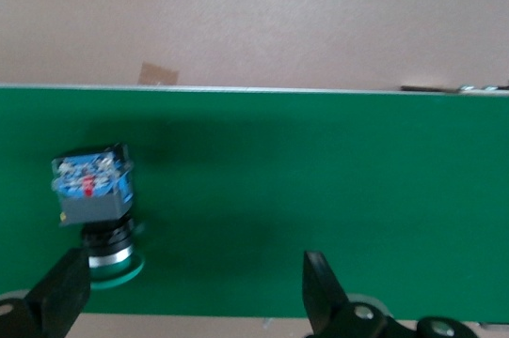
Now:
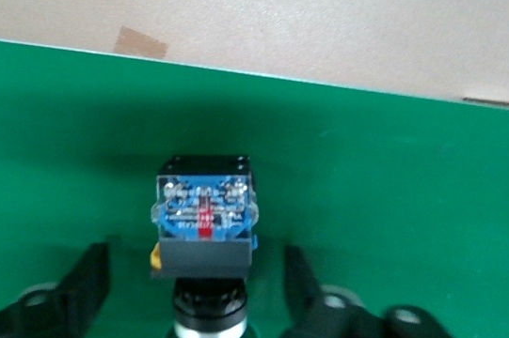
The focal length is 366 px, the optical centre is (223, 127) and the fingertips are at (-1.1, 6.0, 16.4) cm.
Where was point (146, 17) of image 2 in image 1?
[160, 53]
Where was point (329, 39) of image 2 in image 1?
[297, 55]
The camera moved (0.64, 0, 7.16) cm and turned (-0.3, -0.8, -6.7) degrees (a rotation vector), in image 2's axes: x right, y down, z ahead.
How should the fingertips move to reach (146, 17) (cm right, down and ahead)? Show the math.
Same point in image 1: (160, 53)
Lens distortion: small
Without the rotation = (160, 53) rotated by (0.3, 0.8, 6.7) degrees = (174, 45)
Parallax in x = 174 − 146 = 28 px
Pixels from centre = 174 − 223 = -49 px
Depth = (focal length × move right − pixels from centre × move ahead) ÷ parallax = (366 × 0.64 − (-49) × 7.16) ÷ 28 = (234.24 − (-350.84)) ÷ 28 = 585.08 ÷ 28 = 20.9 cm
Right of the camera = (x − centre x) × depth ÷ focal length = (146 − 223) × 20.9 ÷ 366 = -4.4 cm
Down from the camera = (y − centre y) × depth ÷ focal length = (17 − 127) × 20.9 ÷ 366 = -6.3 cm
From the fingertips = (right, down, depth) − fingertips = (-4.4, -6.3, 20.9) − (-1.1, 6.0, 16.4) = (-3.3, -12.3, 4.5) cm
Between the fingers? no
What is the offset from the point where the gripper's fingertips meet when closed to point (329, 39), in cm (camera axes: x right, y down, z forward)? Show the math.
Same point in image 1: (297, 55)
Lens distortion: small
Without the rotation = (297, 55) rotated by (0.3, 0.8, 6.7) degrees = (310, 62)
Parallax in y = 62 − 39 = 23 px
Pixels from centre = 62 − 127 = -65 px
Depth = (focal length × move down − pixels from centre × move ahead) ÷ parallax = (366 × 0 − (-65) × 7.16) ÷ 23 = (0 − (-465.4)) ÷ 23 = 465.4 ÷ 23 = 20.2 cm
Right of the camera = (x − centre x) × depth ÷ focal length = (329 − 223) × 20.2 ÷ 366 = 5.9 cm
Down from the camera = (y − centre y) × depth ÷ focal length = (39 − 127) × 20.2 ÷ 366 = -4.9 cm
From the fingertips = (right, down, depth) − fingertips = (5.9, -4.9, 20.2) − (-1.1, 6.0, 16.4) = (7.0, -10.9, 3.8) cm
Between the fingers? no
